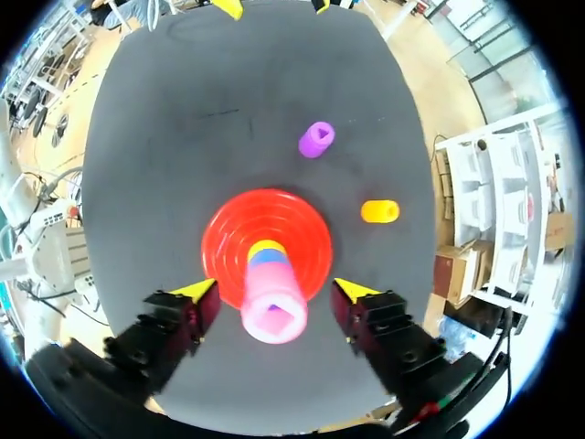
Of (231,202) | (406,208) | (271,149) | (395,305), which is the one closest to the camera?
(395,305)

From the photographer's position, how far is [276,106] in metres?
0.252

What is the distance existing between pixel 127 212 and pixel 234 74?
0.277m

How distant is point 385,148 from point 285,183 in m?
0.177

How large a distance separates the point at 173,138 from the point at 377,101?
340 millimetres

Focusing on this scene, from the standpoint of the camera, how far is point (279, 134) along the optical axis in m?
0.254

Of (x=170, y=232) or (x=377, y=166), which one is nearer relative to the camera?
(x=170, y=232)

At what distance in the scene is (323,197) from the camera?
26.3cm

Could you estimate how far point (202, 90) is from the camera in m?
0.240

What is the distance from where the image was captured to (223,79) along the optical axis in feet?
0.794

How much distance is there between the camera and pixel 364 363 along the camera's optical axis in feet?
0.930

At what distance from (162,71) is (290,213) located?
1.132ft

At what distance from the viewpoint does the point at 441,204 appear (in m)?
1.128

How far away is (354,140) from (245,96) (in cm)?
17.7

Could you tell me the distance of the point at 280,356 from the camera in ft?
0.874

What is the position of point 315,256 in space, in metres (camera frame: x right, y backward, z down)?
(0.044, -0.241, 0.055)

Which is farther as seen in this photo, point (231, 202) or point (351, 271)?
point (351, 271)

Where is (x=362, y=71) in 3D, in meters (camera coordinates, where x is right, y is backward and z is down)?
(0.149, -0.263, -0.263)

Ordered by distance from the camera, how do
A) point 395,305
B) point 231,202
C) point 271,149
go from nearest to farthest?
point 395,305 → point 231,202 → point 271,149

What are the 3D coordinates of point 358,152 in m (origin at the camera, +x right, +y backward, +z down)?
(0.117, -0.266, -0.093)

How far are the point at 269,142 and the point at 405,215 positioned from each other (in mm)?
248

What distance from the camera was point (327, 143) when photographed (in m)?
0.212

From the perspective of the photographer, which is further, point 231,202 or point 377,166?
point 377,166
